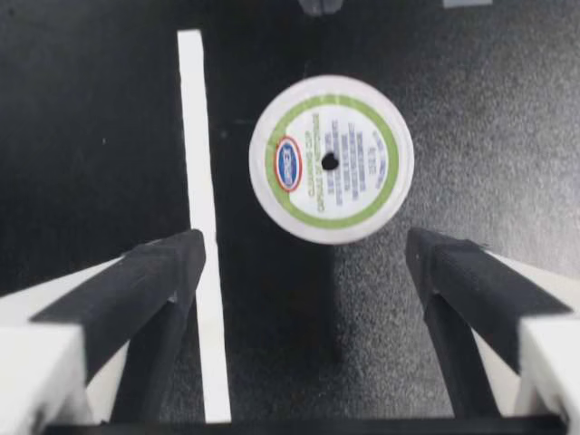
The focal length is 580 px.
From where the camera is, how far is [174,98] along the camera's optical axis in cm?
21.9

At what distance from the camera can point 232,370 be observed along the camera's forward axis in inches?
8.37

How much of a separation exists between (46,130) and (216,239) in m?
0.076

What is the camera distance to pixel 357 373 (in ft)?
0.699

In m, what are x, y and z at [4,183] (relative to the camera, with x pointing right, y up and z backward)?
(-0.114, 0.012, -0.216)

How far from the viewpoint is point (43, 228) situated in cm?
21.6

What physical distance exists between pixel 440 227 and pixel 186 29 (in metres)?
0.122

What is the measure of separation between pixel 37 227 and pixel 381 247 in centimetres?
12.8

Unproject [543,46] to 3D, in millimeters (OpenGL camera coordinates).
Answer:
(90, 64, -221)

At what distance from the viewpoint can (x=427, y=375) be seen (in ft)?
0.699

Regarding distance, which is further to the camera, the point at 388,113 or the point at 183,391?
the point at 183,391

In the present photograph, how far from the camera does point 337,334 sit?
21.4 centimetres

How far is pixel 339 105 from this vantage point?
0.589 ft

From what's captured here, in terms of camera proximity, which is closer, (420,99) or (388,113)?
(388,113)

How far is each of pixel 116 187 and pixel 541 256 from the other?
16.1 cm

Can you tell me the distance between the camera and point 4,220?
0.216 meters

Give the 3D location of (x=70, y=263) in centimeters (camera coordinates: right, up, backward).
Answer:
(-8.8, -1.8, -21.5)

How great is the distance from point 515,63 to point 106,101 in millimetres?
156

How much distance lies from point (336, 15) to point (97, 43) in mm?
92

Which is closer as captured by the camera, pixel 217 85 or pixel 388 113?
pixel 388 113

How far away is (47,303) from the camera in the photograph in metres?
0.078
